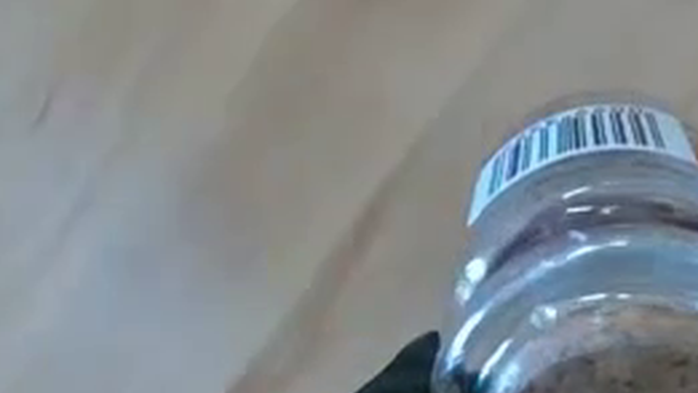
The camera is separated from the point at (x=669, y=375) by 3 inches.
Of the point at (x=522, y=209) and the point at (x=683, y=9), the one sitting further away is the point at (x=683, y=9).
The distance from the camera to the point at (x=434, y=126) is 9 inches.
The distance from the camera to the point at (x=271, y=169) is 9 inches.
The z-distance from the camera to the point at (x=4, y=298) is 9 inches.
